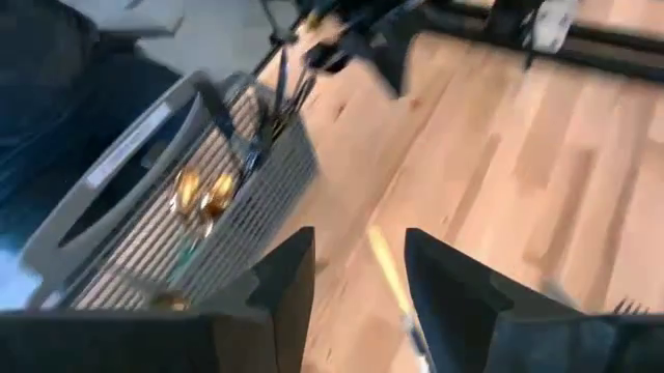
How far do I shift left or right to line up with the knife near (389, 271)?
6.1 centimetres right, approximately.
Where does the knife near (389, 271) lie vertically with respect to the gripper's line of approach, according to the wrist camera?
You need 18.9 centimetres down.
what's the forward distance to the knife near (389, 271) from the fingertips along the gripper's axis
25.1 centimetres.
